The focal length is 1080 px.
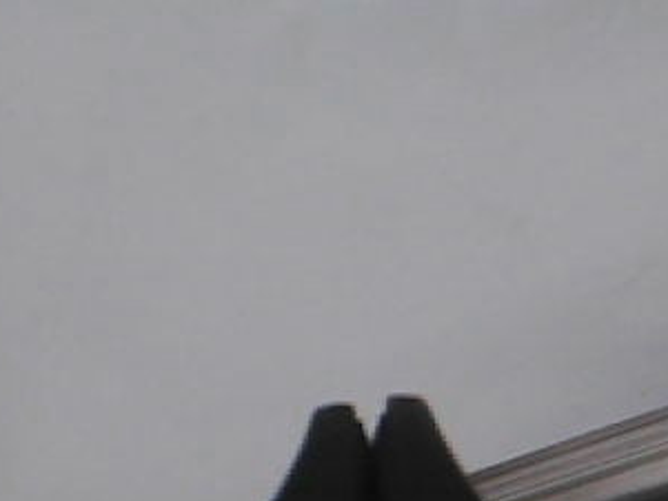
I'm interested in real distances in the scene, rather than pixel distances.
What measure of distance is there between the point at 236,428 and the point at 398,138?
0.311 ft

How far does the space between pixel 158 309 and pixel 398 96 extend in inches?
3.79

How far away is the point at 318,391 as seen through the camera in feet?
0.999

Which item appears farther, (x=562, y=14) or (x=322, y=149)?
(x=322, y=149)

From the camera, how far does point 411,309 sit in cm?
29.5

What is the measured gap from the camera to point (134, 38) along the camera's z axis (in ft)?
1.119

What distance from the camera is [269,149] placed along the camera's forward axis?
1.042ft

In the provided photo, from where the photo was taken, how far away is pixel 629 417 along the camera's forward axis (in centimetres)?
26.8

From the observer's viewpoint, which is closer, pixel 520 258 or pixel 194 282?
pixel 520 258

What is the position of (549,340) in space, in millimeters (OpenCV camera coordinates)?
(55, 23, 279)

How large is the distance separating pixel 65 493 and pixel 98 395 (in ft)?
0.101

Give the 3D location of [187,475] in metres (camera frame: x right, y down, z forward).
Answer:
(-0.042, 0.065, 0.319)

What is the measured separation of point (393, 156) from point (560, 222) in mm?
51

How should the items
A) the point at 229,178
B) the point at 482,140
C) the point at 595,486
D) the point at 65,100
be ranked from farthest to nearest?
the point at 65,100 > the point at 229,178 > the point at 482,140 > the point at 595,486

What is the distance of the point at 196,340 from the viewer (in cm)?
32.2

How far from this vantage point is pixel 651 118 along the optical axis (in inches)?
10.76

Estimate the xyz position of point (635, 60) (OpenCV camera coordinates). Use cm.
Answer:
(7.8, -4.9, 27.6)

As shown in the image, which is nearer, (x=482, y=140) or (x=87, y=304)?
(x=482, y=140)

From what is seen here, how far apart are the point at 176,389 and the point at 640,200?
0.144 m

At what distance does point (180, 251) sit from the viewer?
12.86 inches

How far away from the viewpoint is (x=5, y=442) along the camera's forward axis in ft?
1.137

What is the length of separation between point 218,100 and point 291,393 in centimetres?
9.0

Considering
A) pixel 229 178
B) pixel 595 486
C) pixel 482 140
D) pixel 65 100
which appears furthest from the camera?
pixel 65 100
